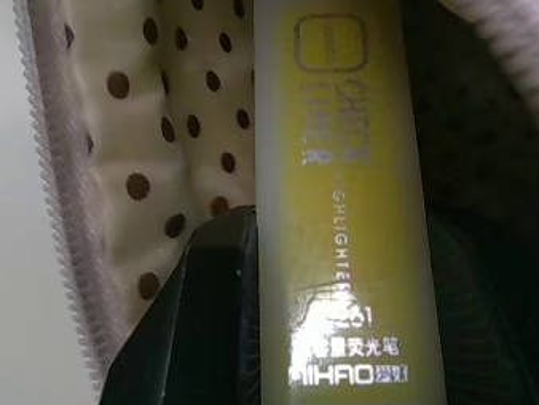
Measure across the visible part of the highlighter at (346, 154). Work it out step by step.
Physical size ~ 2.2 cm
Edges: (256, 157), (417, 152)
Size in pixels = sqrt((417 - 256)**2 + (157 - 152)**2) = 161 px
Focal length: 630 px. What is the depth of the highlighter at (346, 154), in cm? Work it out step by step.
Depth = focal length * physical size / size in pixels = 630 * 2.2 / 161 = 8.6 cm
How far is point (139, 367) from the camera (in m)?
0.06
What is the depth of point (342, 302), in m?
0.08
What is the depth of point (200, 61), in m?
0.10
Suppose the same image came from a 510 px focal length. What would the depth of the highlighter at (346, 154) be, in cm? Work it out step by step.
Depth = focal length * physical size / size in pixels = 510 * 2.2 / 161 = 7.0 cm
